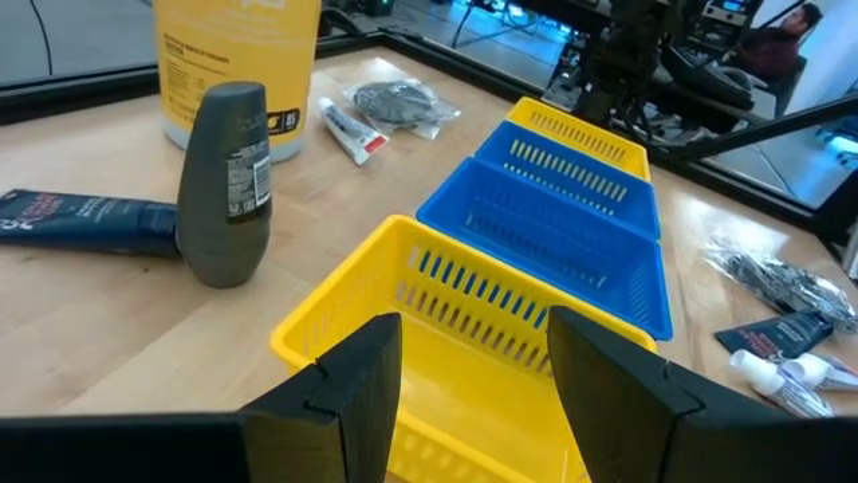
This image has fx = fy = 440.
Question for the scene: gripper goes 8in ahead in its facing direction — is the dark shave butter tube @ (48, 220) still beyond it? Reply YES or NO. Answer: NO
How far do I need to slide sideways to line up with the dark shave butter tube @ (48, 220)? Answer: 8.0in left
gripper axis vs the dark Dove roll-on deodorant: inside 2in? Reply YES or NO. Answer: NO
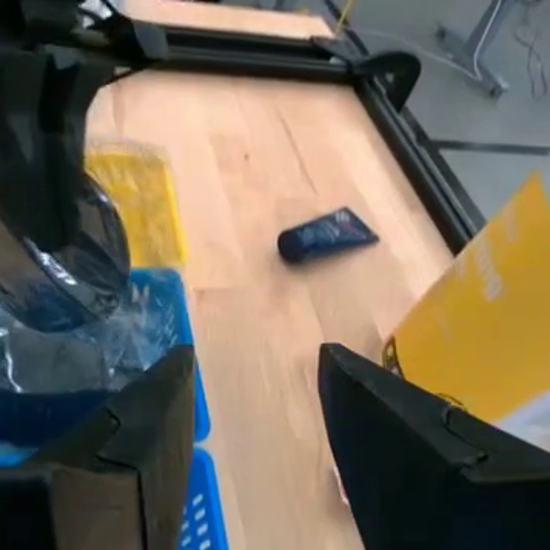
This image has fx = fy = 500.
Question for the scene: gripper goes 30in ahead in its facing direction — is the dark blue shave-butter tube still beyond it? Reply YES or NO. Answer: NO
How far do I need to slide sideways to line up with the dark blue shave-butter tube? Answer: 4.0in right
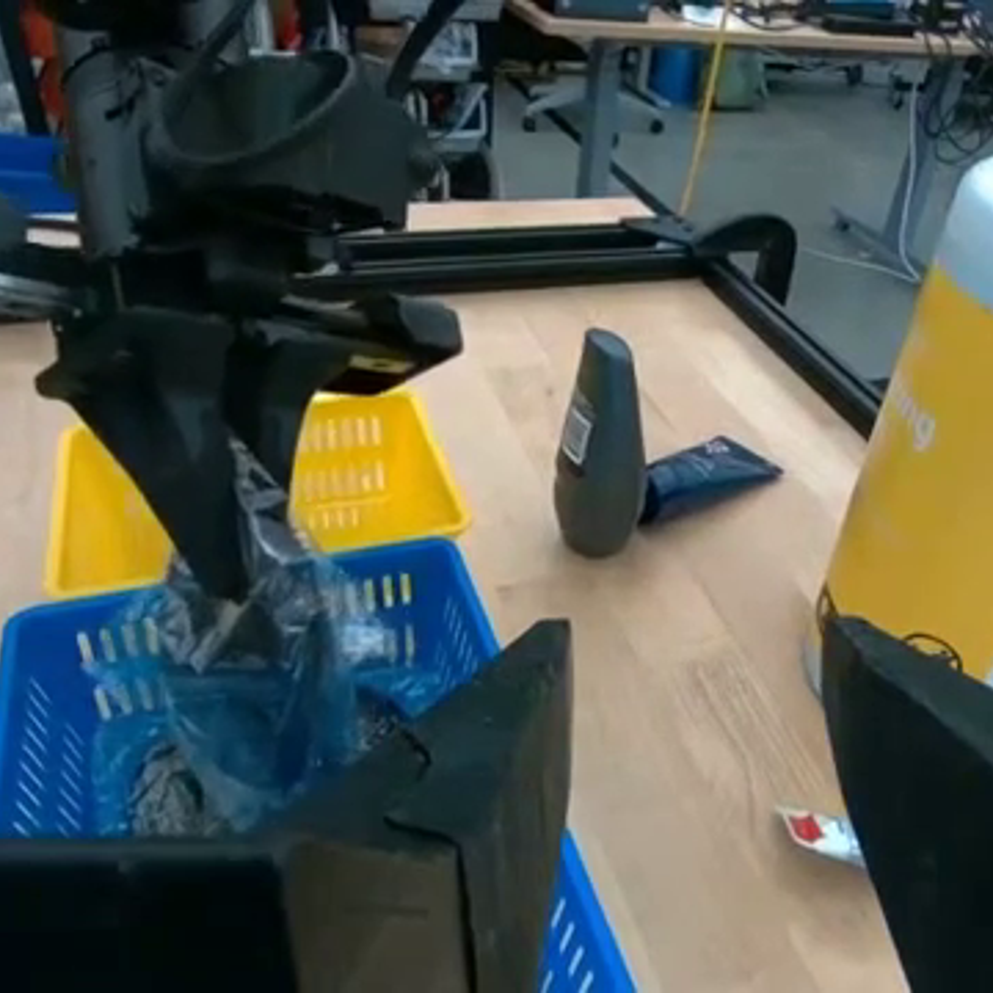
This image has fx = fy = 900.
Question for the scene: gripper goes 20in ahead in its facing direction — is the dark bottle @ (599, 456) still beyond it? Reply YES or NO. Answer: NO
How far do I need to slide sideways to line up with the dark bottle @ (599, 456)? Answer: 0.5in left
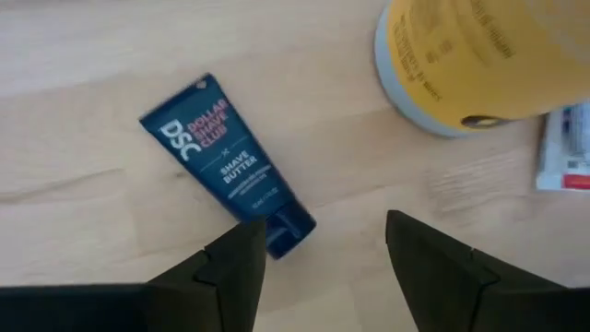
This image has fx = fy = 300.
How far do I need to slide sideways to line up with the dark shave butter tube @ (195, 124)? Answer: 2.4in left
